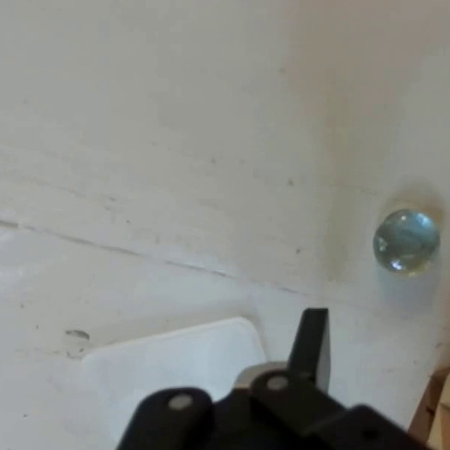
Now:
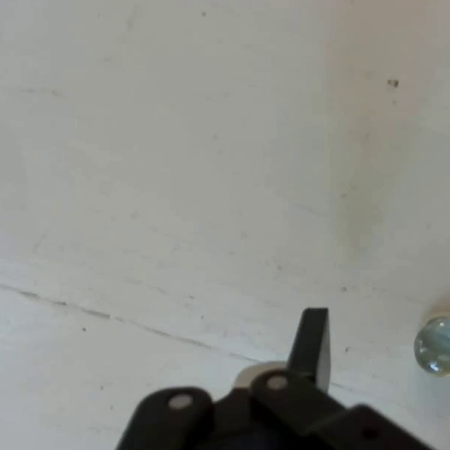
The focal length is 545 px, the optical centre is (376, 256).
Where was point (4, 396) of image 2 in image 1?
out of view
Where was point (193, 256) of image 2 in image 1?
[108, 151]
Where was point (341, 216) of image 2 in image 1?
[280, 95]
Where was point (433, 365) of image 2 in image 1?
[395, 264]
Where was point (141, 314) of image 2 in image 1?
[56, 221]
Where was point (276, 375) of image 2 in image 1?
on the gripper
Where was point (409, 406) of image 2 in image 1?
[371, 309]
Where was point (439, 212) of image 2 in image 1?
[396, 86]
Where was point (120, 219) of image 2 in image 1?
[11, 108]
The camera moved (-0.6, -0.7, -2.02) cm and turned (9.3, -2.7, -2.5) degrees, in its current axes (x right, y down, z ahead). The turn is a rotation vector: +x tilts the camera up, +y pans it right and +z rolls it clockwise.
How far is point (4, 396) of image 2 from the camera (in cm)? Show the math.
Same point in image 1: out of view, so can't triangulate
Depth by eye ≈ 17.8 cm
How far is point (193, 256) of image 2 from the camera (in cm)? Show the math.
Same point in image 1: (108, 151)
Lens distortion: small
Corrected for the turn = (108, 151) rotated by (-9.3, 2.7, 2.5) degrees = (147, 231)
Shift in x = 147 - 193 = -46 px
Pixels from centre = 147 - 376 = -229 px
Depth = (focal length * move right - pixels from centre * move ahead) / shift = (545 * (-0.6) - (-229) * (-2.02)) / (-46) = (-327 - 462.58) / (-46) = -789.58 / (-46) = 17.2 cm
